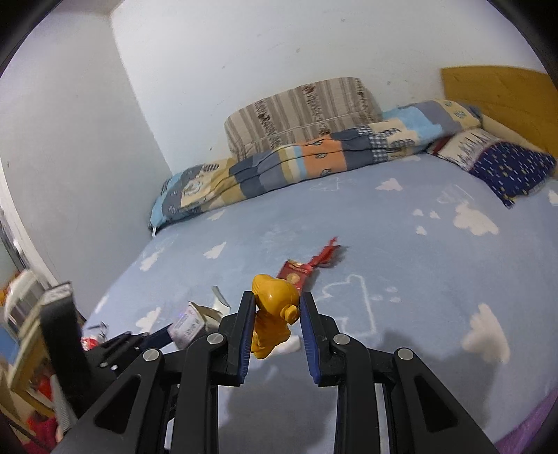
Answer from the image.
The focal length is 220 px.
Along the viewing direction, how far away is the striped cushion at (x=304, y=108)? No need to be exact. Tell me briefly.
Around 36 inches.

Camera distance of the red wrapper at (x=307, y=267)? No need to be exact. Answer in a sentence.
The depth is 15 inches.

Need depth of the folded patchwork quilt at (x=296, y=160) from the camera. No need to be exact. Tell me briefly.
Estimated at 33 inches.

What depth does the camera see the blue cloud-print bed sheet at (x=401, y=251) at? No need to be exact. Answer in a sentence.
Its depth is about 14 inches.

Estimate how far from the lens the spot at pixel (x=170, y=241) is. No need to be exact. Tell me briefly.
Maybe 35 inches.

